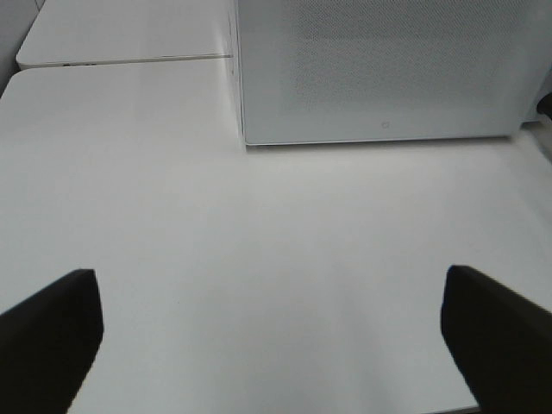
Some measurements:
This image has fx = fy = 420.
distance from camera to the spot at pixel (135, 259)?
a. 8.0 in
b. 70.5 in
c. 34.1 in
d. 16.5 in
d.
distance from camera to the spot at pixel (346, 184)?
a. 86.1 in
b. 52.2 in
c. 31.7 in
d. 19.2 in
d.
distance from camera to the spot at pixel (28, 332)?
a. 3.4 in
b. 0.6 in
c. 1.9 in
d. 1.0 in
a.
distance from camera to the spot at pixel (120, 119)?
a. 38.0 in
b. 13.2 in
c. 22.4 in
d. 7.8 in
c.
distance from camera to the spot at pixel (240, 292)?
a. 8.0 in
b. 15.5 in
b.
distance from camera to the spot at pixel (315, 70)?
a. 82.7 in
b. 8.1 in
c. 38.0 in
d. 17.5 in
d.
